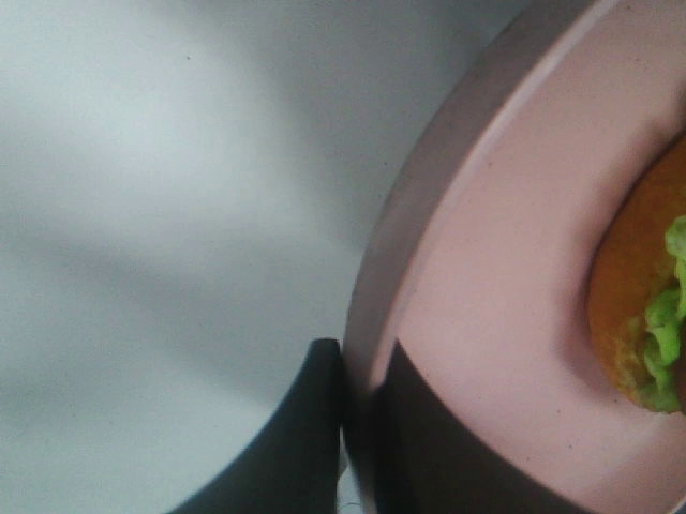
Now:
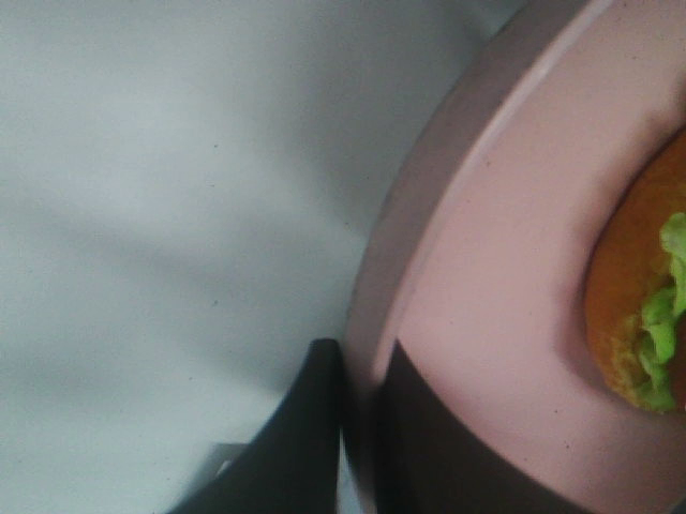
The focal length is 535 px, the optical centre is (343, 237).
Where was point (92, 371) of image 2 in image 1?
[284, 343]
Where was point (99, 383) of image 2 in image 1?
[286, 354]
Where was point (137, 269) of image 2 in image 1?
[327, 257]
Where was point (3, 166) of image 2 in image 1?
[254, 170]
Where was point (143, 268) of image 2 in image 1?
[331, 256]
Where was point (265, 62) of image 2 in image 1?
[438, 87]
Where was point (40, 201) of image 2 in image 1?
[273, 199]
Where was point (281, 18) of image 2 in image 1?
[454, 51]
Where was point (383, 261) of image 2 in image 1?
moved
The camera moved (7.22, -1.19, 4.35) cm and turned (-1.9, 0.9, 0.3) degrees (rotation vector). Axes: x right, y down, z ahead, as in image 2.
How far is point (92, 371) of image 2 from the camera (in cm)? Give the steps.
Match in image 1: (284, 343)
Lens distortion: small
With the camera's turn undone = (284, 343) rotated by (1.9, -0.9, -0.3) degrees = (276, 325)
Parallax in x = 276 − 92 = 184 px
Pixels from centre = 276 − 343 = -67 px
Depth = (focal length × move right − pixels from centre × move ahead) / parallax = (535 × 7.22 − (-67) × 4.35) / 184 = (3862.7 − (-291.45)) / 184 = 4154.15 / 184 = 22.6 cm
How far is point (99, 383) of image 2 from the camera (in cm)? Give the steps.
Match in image 1: (286, 354)
Lens distortion: small
With the camera's turn undone = (286, 354) rotated by (1.9, -0.9, -0.3) degrees = (278, 336)
Parallax in x = 278 − 99 = 179 px
Pixels from centre = 278 − 343 = -65 px
Depth = (focal length × move right − pixels from centre × move ahead) / parallax = (535 × 7.22 − (-65) × 4.35) / 179 = (3862.7 − (-282.75)) / 179 = 4145.45 / 179 = 23.2 cm
